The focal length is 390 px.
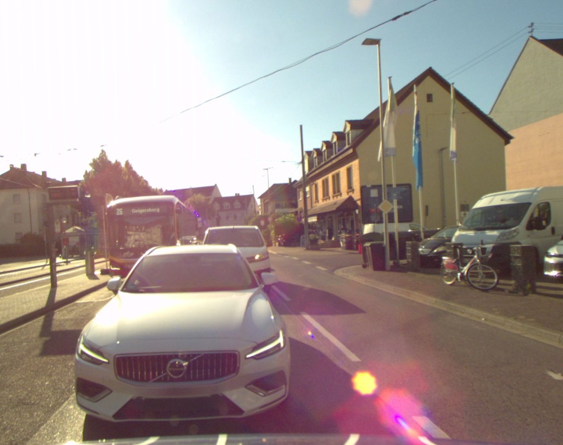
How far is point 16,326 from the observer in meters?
6.85

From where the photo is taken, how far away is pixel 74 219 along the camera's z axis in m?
68.4

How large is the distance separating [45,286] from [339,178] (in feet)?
86.7

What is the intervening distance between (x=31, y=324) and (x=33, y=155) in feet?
31.9

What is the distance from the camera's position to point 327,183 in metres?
39.0

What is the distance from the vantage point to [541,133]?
3808 cm

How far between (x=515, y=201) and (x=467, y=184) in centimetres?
2059

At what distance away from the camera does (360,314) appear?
27.2 feet

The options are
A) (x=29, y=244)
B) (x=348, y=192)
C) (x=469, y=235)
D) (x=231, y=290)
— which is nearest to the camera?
(x=231, y=290)

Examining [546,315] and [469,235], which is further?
[469,235]

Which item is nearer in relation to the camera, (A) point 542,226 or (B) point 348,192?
(A) point 542,226

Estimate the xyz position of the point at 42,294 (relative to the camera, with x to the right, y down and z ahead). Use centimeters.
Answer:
(-751, 222, 1105)

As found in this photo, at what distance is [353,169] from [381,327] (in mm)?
25301

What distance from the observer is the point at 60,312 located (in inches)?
341

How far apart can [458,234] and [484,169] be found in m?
21.8

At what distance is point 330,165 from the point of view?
3569 cm

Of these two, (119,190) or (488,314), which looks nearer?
(488,314)

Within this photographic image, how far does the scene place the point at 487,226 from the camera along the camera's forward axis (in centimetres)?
1362

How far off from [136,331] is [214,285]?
1803 mm

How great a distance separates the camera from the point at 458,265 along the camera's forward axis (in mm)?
10464

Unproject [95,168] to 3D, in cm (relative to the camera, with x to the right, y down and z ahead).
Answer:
(-2755, -786, 5379)

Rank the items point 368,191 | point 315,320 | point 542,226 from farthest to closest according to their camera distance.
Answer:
point 368,191 > point 542,226 > point 315,320

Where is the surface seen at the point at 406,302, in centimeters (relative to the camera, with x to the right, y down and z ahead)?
(287, 193, 982)
